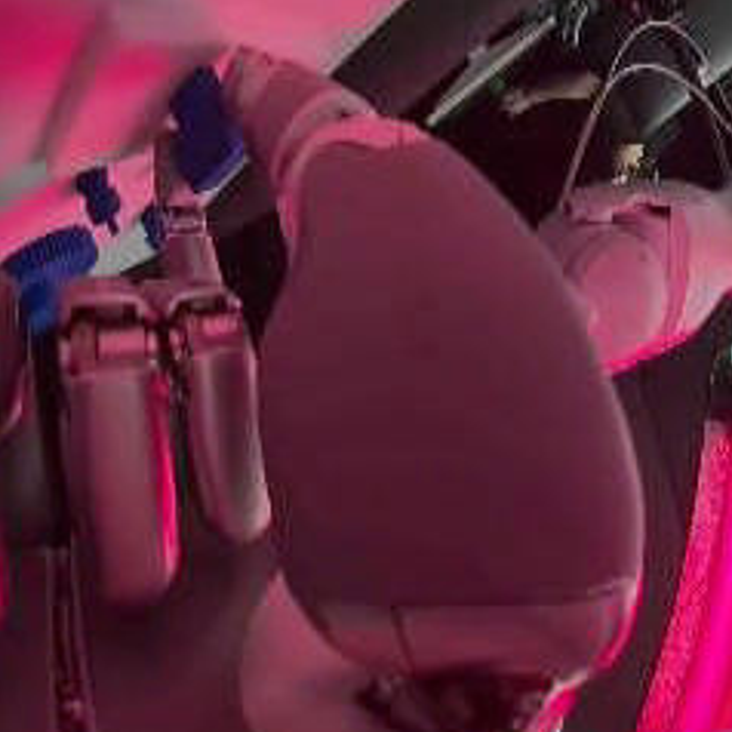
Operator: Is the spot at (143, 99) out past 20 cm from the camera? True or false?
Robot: false
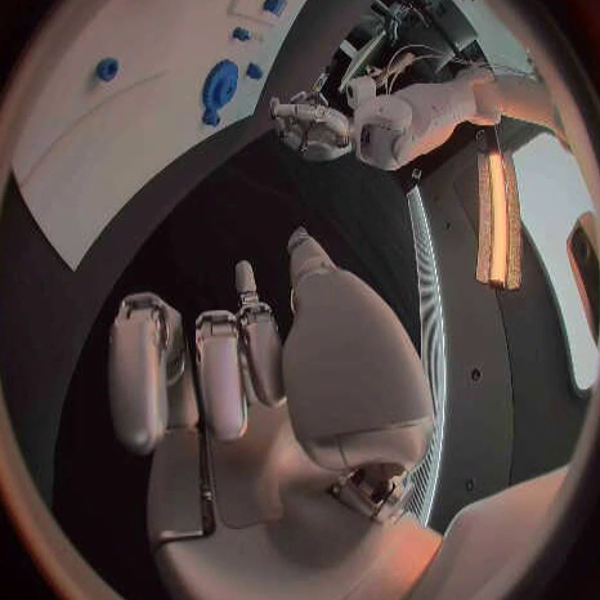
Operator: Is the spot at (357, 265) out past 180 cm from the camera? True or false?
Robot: false
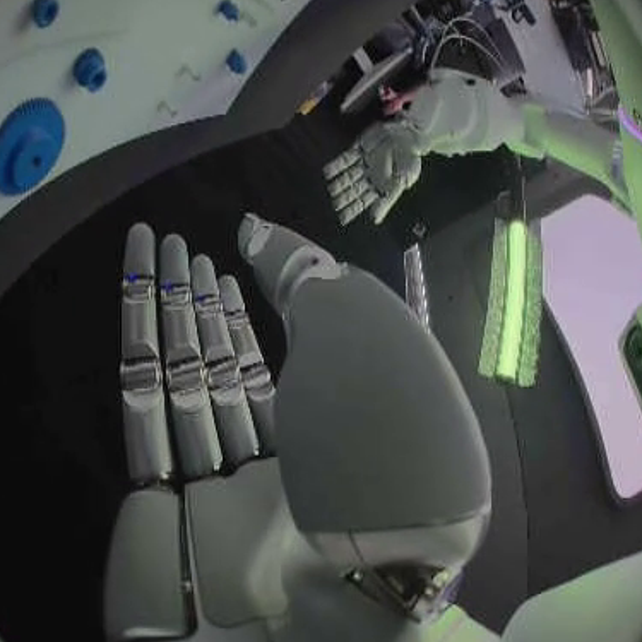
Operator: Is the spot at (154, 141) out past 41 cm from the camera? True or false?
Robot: false
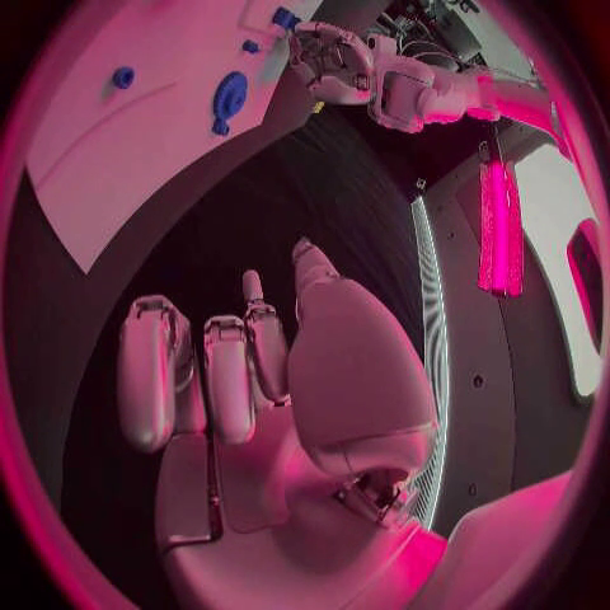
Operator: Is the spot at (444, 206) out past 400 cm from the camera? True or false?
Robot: false
